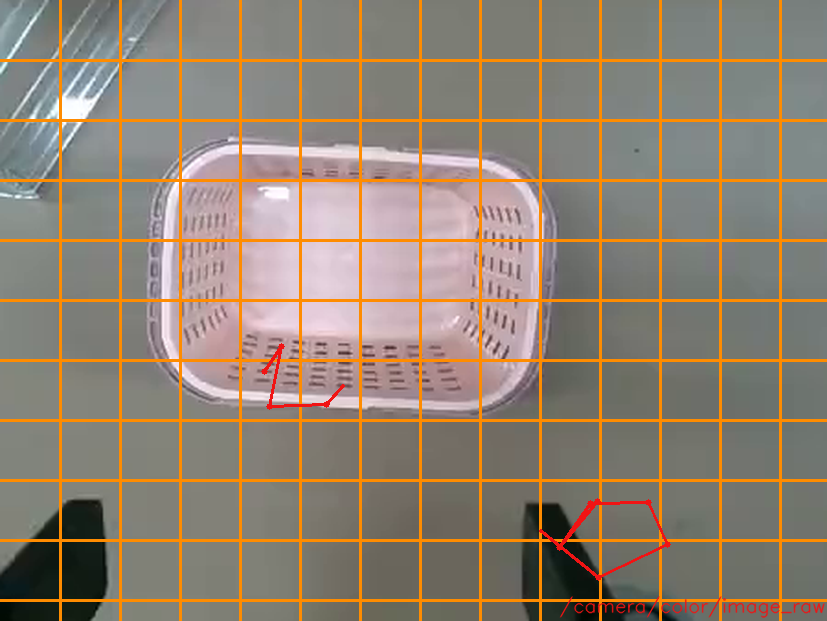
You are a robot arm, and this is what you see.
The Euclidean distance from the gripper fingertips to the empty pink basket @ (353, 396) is 15.8in.
